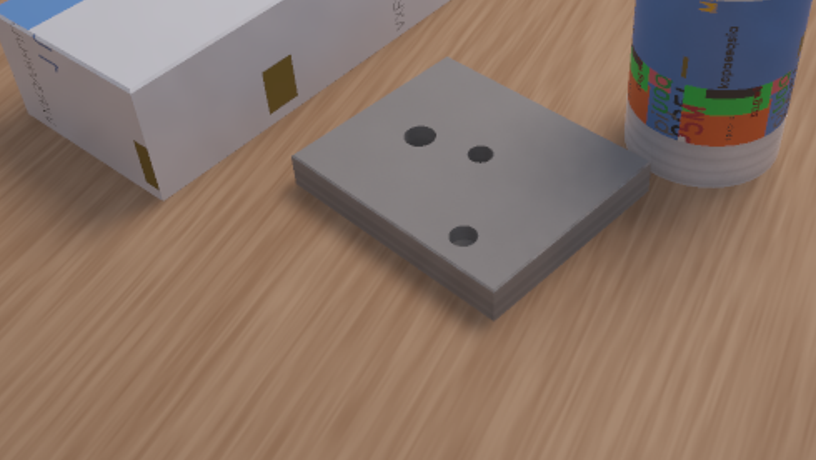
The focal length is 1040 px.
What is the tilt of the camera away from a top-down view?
46°

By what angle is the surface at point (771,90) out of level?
90°

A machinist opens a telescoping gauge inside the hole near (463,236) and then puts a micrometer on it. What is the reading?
0.3 inches

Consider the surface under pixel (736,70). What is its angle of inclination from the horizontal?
90°

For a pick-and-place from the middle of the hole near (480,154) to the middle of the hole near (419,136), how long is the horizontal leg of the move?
0.8 inches

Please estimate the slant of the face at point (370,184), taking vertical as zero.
90°

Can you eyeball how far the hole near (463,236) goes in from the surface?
0.2 inches

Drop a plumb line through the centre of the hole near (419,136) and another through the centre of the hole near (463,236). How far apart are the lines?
1.7 inches

